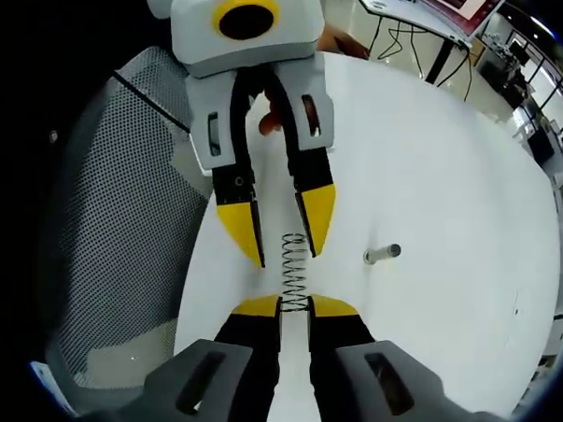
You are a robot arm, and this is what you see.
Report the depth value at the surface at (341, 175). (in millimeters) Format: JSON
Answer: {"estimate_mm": 225}
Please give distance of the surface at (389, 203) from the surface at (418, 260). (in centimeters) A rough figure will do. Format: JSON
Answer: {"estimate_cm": 8}
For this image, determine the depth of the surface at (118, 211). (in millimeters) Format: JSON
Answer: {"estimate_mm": 151}
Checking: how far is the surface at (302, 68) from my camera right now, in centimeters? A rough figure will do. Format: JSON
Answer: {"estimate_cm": 9}
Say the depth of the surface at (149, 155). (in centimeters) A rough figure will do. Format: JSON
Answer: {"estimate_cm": 17}
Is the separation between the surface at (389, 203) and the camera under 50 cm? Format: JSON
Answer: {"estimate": true}
